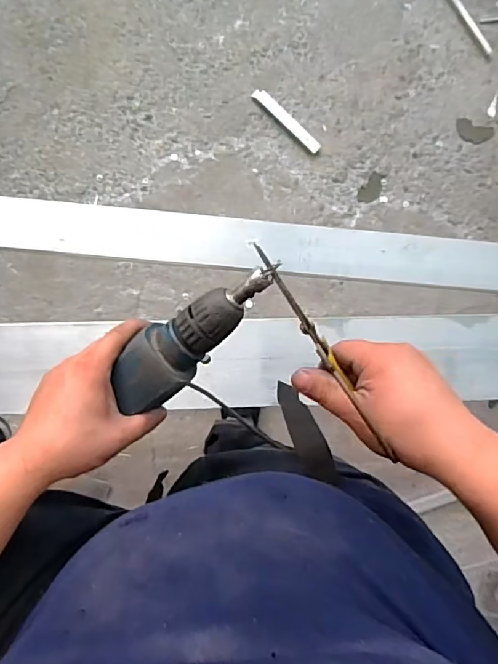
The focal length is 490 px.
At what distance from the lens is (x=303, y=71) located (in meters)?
1.351

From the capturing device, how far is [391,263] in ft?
2.738

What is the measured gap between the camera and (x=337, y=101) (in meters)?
1.362

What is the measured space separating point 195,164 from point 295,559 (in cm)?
116.0

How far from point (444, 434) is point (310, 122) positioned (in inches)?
47.15

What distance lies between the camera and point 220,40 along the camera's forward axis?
1303 mm

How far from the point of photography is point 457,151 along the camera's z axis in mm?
1415

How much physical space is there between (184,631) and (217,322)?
0.199 m

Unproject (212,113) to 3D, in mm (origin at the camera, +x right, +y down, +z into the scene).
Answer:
(-104, -599, 1299)

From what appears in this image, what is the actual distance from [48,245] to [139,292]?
51.8 cm

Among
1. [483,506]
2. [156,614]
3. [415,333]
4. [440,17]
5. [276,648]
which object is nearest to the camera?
[276,648]

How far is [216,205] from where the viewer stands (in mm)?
1318

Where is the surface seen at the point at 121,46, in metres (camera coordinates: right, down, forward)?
(-0.342, -0.765, 1.237)

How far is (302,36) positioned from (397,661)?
147.8 centimetres

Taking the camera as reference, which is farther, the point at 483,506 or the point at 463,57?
the point at 463,57

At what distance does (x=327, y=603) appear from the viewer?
0.909 ft

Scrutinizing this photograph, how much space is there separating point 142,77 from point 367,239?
0.833 metres

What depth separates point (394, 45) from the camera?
1386 mm

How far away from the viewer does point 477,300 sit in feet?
4.603

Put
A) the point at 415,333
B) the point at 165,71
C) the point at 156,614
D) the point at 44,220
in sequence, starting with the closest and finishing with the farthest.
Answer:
the point at 156,614, the point at 44,220, the point at 415,333, the point at 165,71

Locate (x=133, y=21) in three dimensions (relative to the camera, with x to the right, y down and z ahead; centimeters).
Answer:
(-31.1, -83.7, 124.3)

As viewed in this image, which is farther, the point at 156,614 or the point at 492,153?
the point at 492,153

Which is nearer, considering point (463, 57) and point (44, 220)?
point (44, 220)
